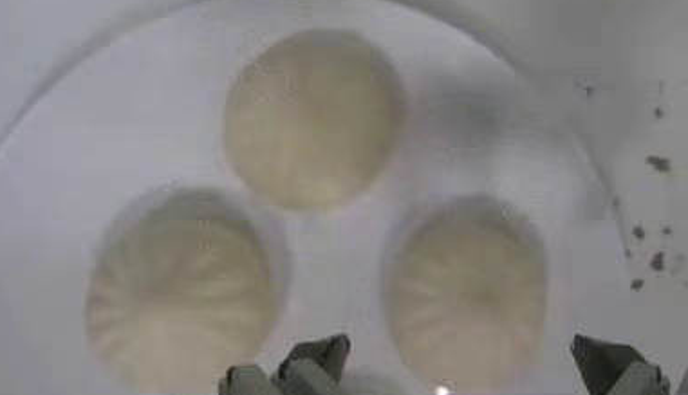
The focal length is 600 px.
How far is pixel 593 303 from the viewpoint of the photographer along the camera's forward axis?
0.969ft

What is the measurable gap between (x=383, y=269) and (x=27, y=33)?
0.207 m

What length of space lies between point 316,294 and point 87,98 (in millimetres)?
138

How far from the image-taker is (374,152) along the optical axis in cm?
30.5

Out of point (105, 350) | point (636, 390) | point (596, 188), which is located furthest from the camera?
point (596, 188)

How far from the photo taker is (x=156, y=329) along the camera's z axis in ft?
0.833

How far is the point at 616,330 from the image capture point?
0.960 ft

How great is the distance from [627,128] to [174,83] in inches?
9.34

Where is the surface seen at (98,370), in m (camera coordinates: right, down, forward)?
(-0.112, 0.080, 0.293)

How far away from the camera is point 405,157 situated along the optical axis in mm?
306

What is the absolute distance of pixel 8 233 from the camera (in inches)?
11.31

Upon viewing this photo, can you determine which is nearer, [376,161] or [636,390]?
[636,390]

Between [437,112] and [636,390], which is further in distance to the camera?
[437,112]

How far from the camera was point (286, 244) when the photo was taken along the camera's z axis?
302mm

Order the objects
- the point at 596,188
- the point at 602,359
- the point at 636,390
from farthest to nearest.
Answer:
the point at 596,188 → the point at 602,359 → the point at 636,390

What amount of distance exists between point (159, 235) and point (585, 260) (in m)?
0.206

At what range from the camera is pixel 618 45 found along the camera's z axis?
0.319 m

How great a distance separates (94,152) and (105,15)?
0.237 ft

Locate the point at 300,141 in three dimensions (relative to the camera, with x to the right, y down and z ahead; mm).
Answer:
(-20, -28, 304)

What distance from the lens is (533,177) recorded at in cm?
30.0

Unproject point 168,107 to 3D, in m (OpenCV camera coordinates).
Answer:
(-0.081, -0.042, 0.299)

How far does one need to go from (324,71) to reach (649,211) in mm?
191

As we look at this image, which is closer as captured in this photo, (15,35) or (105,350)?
(105,350)
